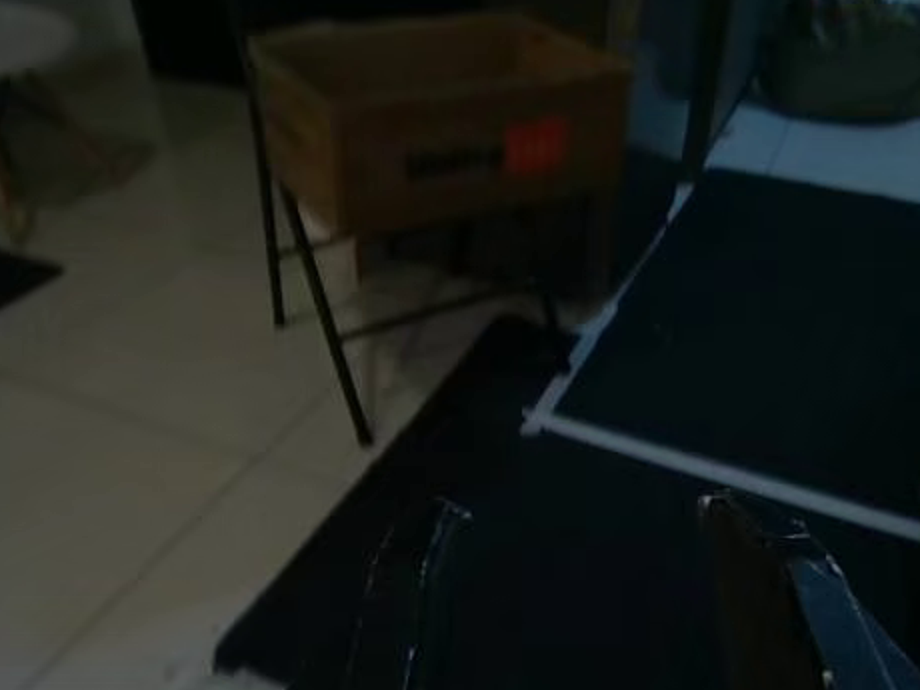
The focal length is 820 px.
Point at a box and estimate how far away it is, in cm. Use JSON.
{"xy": [409, 125], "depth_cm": 96.4}
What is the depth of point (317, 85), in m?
1.169
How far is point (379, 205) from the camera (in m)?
1.008
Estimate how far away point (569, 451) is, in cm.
127.9
